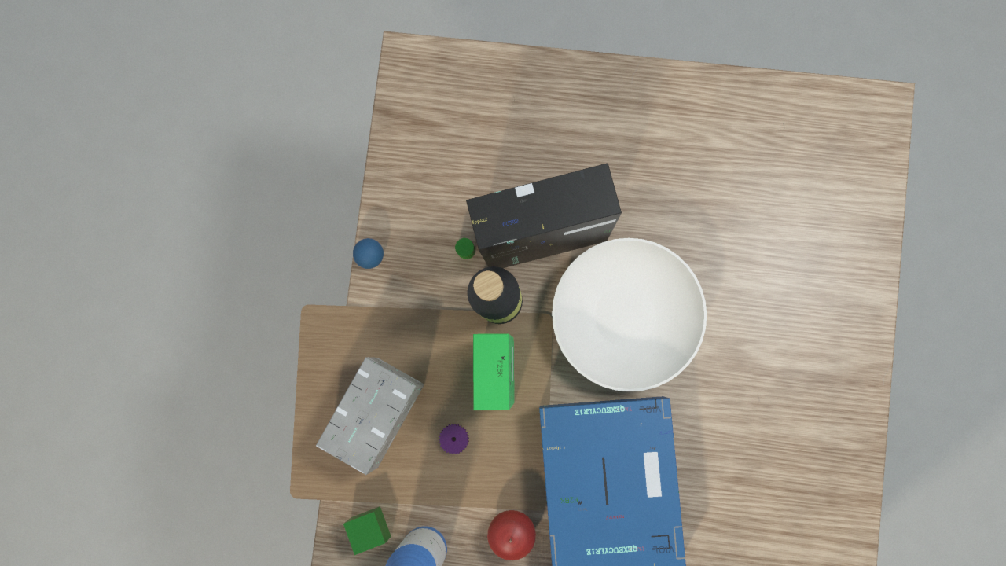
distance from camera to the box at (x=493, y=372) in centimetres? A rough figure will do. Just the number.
93
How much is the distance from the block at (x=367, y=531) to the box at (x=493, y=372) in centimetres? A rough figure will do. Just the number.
29
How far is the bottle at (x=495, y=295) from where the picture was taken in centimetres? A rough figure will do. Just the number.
87
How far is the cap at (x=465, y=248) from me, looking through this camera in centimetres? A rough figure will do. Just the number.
109
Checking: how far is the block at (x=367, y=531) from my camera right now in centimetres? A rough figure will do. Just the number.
105
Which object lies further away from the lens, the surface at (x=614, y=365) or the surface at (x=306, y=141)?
surface at (x=306, y=141)
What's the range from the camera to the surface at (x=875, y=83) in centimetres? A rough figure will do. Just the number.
111
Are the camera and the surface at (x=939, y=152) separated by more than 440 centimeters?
No.
